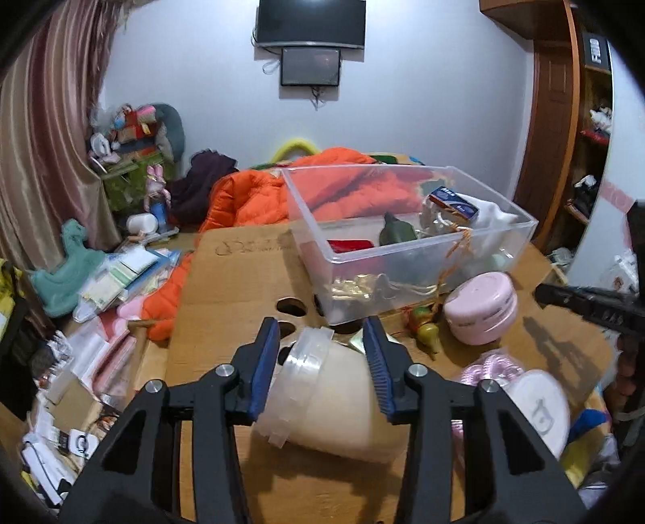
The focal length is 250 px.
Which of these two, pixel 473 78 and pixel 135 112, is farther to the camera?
pixel 473 78

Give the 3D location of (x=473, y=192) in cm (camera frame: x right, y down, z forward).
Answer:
(20.8, -9.4, 28.7)

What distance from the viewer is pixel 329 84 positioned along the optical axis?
4.456ft

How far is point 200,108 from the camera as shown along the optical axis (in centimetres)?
137.2

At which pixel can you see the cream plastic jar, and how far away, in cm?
(326,407), 8.5 cm

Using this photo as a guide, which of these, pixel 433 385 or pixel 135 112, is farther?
pixel 135 112

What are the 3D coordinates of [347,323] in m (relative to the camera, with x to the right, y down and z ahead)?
(0.020, 0.050, 0.193)

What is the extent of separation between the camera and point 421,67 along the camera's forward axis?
1.33 metres

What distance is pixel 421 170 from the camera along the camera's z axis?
302 mm

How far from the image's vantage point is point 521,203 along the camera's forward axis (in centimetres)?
182.2

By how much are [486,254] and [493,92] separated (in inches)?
90.98

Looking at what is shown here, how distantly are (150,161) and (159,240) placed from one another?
2.751 ft

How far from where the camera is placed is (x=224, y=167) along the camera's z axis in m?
0.97

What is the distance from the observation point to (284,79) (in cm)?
131.0

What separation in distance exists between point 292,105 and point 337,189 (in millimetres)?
1581

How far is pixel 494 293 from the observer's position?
0.472ft

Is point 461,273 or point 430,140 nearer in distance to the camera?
point 461,273

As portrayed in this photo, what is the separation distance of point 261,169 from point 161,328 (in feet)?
2.80
